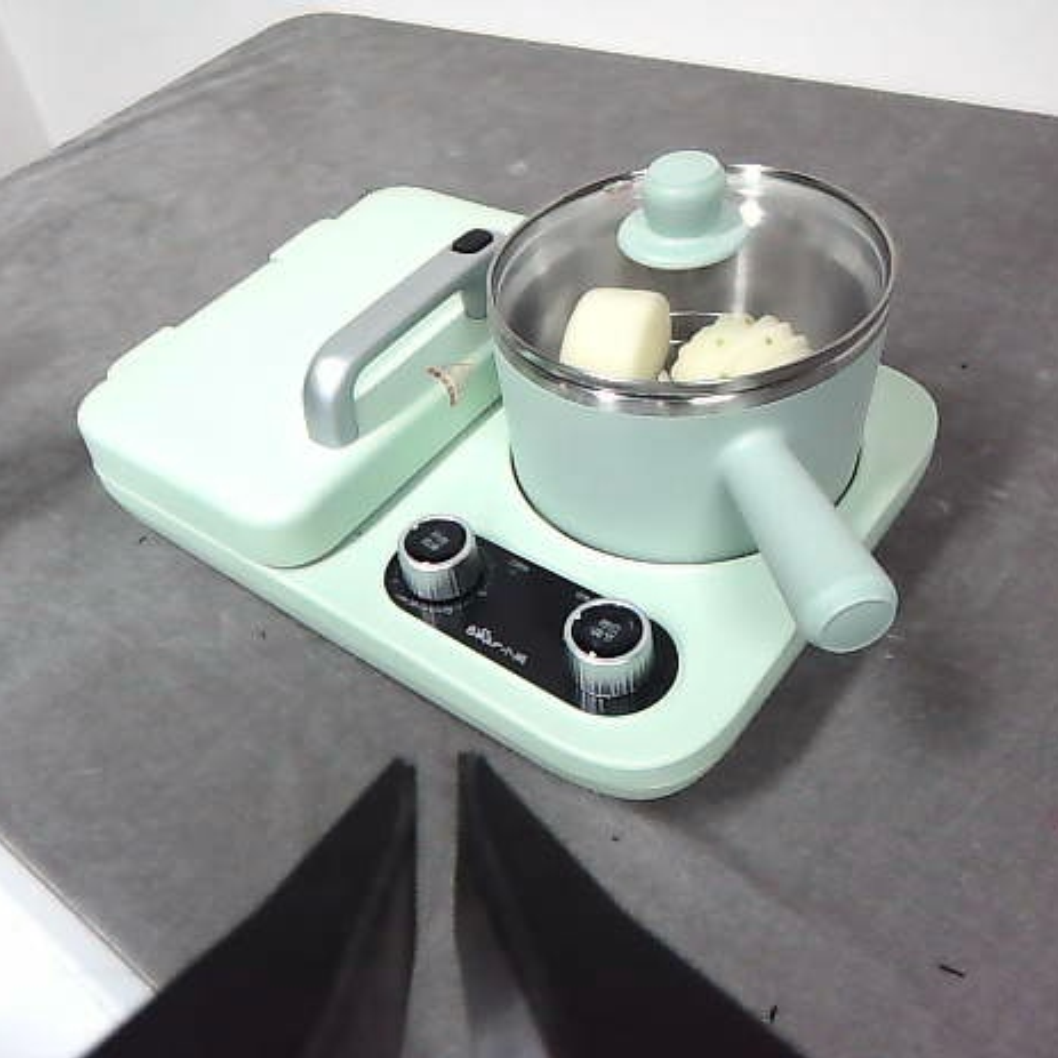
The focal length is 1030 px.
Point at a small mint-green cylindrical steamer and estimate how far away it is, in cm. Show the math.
Position in the image: (654, 469)
Edge pixels: (690, 151), (693, 560)
Apparent size = √((693 - 690)² + (560 - 151)²) = 409 px
True size ≈ 15.5 cm
Distance = focal length × true size / apparent size = 1030 × 15.5 / 409 = 39.0 cm
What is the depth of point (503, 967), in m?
0.087
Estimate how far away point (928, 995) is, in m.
0.347
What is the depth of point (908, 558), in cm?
47.4
